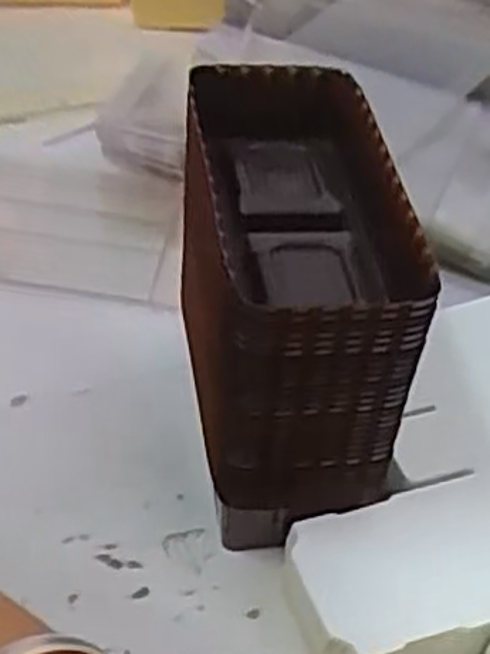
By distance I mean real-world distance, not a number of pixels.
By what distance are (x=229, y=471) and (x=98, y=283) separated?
0.146 meters

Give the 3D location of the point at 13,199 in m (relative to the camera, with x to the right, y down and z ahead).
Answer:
(-0.104, -0.056, 0.449)

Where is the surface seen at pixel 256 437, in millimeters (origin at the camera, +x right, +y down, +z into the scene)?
(3, 32, 278)

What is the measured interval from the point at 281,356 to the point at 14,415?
0.147 metres

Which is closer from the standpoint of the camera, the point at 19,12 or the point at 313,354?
the point at 313,354

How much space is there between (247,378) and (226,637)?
9.0 cm

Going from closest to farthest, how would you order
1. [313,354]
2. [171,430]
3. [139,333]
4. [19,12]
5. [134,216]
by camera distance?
1. [313,354]
2. [171,430]
3. [139,333]
4. [134,216]
5. [19,12]

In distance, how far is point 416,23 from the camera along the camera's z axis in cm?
51.0

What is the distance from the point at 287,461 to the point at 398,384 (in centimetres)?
4.2

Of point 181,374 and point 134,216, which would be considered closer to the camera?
point 181,374

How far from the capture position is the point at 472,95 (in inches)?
18.41

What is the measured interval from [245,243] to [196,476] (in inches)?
3.62

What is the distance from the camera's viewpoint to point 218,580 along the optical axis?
309 mm

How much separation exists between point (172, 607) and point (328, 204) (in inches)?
5.40

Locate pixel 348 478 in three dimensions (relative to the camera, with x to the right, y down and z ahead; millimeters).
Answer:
(32, 47, 295)

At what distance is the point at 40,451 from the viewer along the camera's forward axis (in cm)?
35.1

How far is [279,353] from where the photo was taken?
0.823 feet

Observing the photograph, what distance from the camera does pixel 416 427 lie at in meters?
0.336

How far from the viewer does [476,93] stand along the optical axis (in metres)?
0.470

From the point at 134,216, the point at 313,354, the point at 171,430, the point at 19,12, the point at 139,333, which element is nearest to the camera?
the point at 313,354

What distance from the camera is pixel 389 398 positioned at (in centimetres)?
27.3

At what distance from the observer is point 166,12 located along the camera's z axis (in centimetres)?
58.2

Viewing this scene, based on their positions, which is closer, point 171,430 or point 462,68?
point 171,430
